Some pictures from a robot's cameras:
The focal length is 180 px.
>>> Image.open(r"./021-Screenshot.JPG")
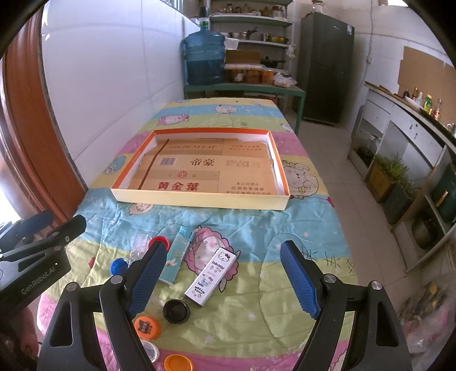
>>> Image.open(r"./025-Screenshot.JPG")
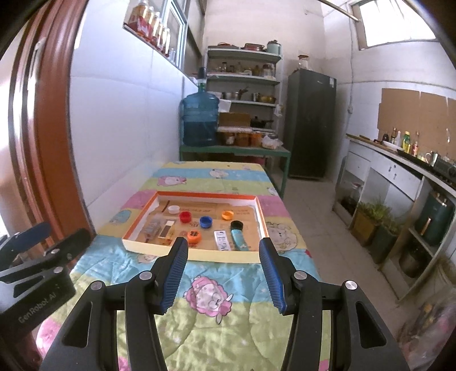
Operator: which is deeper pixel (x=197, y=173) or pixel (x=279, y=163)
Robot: Pixel (x=279, y=163)
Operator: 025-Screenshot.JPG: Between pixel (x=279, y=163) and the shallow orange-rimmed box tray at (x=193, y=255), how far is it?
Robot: 97.4 inches
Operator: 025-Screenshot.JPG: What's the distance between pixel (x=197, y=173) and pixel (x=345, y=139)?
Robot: 83.6 inches
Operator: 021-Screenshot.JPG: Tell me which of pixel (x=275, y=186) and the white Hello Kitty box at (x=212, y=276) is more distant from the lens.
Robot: Pixel (x=275, y=186)
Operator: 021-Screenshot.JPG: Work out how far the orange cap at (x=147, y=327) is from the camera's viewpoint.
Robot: 5.5 inches
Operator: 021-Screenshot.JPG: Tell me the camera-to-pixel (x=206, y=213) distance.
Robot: 10.5 inches
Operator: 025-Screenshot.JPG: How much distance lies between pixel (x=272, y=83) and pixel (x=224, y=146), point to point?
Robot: 61.1 inches
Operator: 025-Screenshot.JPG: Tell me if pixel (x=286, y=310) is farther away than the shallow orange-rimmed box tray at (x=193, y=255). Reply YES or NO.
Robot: NO
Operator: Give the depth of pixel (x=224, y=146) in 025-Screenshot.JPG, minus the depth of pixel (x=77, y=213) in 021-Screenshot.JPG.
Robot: 39.5 inches
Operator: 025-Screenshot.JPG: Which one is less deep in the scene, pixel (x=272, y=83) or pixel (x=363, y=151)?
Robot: Pixel (x=363, y=151)
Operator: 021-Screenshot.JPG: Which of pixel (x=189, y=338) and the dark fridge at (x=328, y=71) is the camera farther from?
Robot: The dark fridge at (x=328, y=71)
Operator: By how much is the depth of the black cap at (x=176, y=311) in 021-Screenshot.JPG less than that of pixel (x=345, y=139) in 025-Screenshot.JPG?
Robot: 66.1 inches
